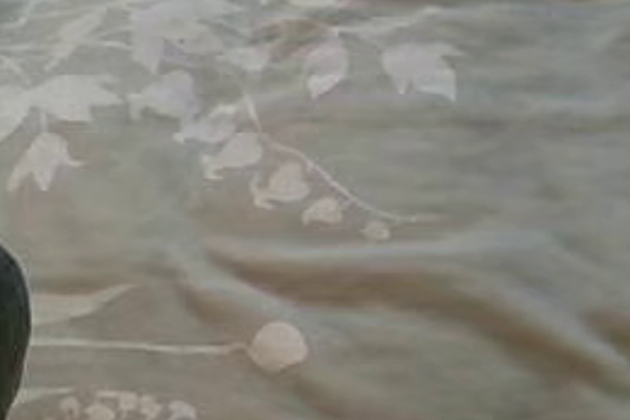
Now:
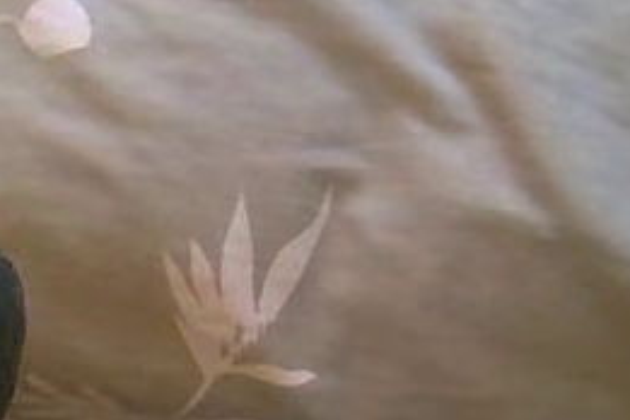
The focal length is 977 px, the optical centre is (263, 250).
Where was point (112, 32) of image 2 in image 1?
[323, 347]
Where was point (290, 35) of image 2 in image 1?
[471, 332]
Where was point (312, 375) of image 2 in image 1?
out of view
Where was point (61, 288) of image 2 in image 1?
out of view
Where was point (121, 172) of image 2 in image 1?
out of view
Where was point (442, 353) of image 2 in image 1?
out of view
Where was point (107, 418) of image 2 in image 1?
out of view
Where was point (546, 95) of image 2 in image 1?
out of view
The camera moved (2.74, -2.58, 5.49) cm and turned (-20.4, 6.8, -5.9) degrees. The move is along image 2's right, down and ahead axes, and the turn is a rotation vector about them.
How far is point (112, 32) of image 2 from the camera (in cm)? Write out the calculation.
Match in image 1: (323, 347)
Lens distortion: small
With the camera's turn undone = (323, 347) rotated by (20.4, -6.8, 5.9) degrees = (214, -7)
Parallax in x = 214 - 112 = 102 px
Pixels from centre = 214 - 263 = -49 px
Depth = (focal length × move right - pixels from centre × move ahead) / parallax = (977 × 2.74 - (-49) × 5.49) / 102 = (2676.98 - (-269.01)) / 102 = 2945.99 / 102 = 28.9 cm
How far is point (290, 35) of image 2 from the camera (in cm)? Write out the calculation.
Match in image 1: (471, 332)
Lens distortion: small
With the camera's turn undone = (471, 332) rotated by (20.4, -6.8, 5.9) degrees = (364, -5)
Parallax in x = 364 - 290 = 74 px
Pixels from centre = 364 - 263 = 101 px
Depth = (focal length × move right - pixels from centre × move ahead) / parallax = (977 × 2.74 - 101 × 5.49) / 74 = (2676.98 - 554.49) / 74 = 2122.49 / 74 = 28.7 cm
